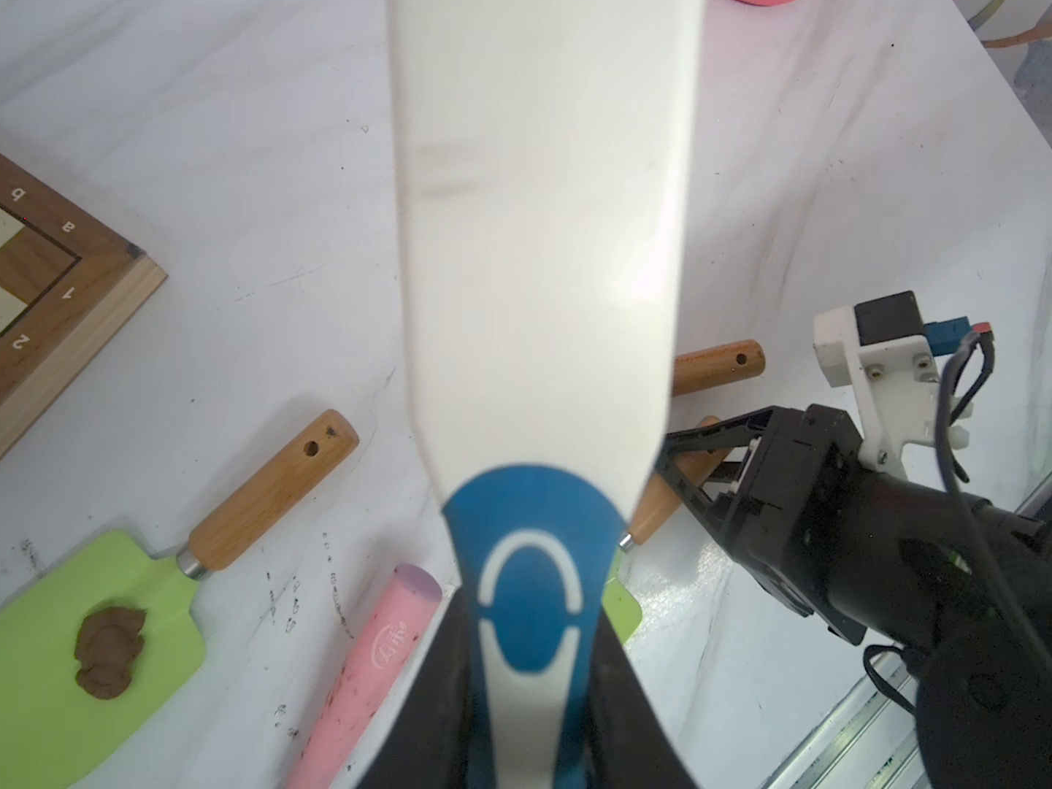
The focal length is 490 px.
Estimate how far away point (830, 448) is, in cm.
19.9
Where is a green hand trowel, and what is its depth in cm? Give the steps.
Location: (18, 729)
Opposite edges: (82, 549), (196, 667)
Size in the image = sqrt((196 - 82)**2 + (667 - 549)**2) = 164 px
Actual size ~ 7.0 cm
Depth = focal length * actual size / size in the image = 490 * 7.0 / 164 = 20.9 cm
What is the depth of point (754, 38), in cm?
41.4
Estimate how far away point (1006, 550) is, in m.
0.16
